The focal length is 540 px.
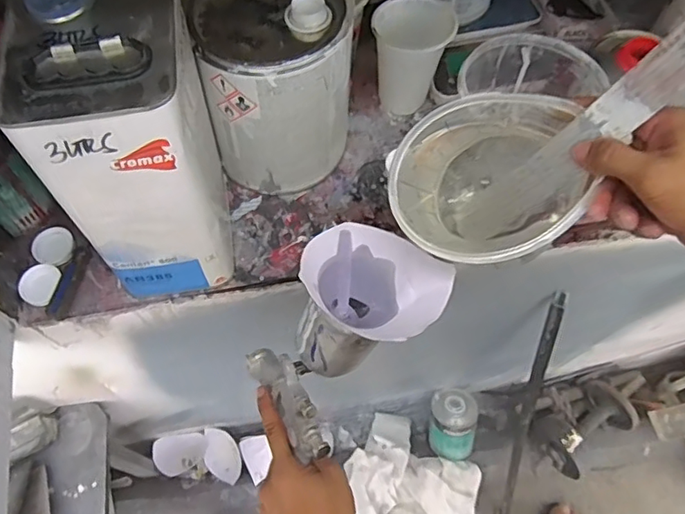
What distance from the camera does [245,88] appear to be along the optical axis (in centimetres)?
48.6

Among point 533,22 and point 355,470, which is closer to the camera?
point 533,22

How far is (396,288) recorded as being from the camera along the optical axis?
506 mm

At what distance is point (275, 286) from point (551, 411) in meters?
1.054

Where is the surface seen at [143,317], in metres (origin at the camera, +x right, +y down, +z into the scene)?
(-0.225, 0.068, 0.594)

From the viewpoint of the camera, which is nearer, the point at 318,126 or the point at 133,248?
the point at 133,248

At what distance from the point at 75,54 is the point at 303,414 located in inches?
13.82

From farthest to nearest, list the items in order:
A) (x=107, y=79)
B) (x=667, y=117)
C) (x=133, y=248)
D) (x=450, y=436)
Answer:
(x=450, y=436) > (x=133, y=248) > (x=667, y=117) > (x=107, y=79)

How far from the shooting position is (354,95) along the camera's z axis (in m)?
0.720

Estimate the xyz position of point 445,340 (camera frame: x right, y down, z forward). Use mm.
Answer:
(236, 195, 1354)

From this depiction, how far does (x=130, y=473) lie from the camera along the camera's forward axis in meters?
1.302

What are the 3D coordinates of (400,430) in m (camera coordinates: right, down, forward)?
(0.139, 0.438, 1.438)

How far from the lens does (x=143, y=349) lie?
2.291 ft

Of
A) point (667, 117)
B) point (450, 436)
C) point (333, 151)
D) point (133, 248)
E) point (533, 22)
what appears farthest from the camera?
point (450, 436)

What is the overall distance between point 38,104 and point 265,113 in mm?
229

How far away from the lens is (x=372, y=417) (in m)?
1.469

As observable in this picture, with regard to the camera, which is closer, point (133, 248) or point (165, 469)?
point (133, 248)

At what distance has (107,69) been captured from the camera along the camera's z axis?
33.9cm

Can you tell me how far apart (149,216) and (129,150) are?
0.091 metres

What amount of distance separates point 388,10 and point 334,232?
29.7 centimetres

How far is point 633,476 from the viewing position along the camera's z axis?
4.715 ft

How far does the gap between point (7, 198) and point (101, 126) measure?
297 millimetres

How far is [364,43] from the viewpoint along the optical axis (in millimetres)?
715
